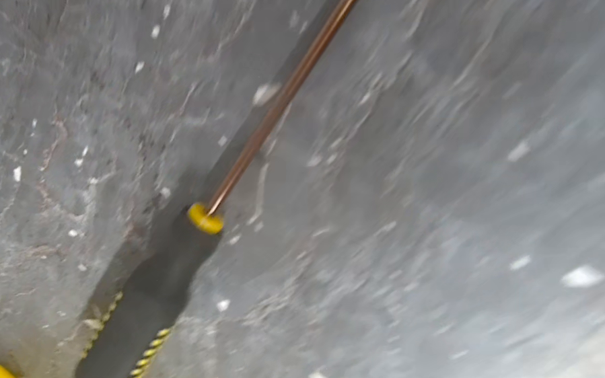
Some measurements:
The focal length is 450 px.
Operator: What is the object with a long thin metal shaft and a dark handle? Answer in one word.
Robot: Screwdriver
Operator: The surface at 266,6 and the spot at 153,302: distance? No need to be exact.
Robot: 10 cm.
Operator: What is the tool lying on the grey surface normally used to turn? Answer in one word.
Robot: Screws
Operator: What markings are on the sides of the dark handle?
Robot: Yellow and black stripes
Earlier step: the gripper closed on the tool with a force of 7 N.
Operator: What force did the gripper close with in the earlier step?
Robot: The gripper closed with a force of 7 N.
